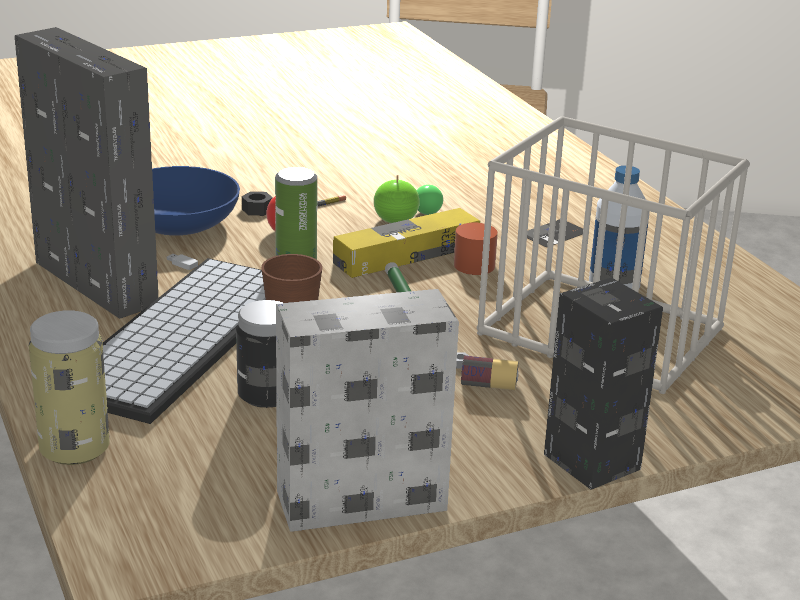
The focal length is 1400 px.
[request] How far away does the ball near column 429, row 199 sit from the point where this was shot? Roughly is fine. Reply in plain English.
[reply] The camera is 2.0 m from the ball near column 429, row 199.
[request] What is the true 3D distance from the ball near column 429, row 199 to the spot at column 291, row 517? Roughly is fine. Reply in plain English.
[reply] My estimate is 0.7 m.
[request] Along the viewing direction, how far away is the jar near column 69, row 387? Roughly is fine. Reply in plain English.
[reply] That's 1.4 m.
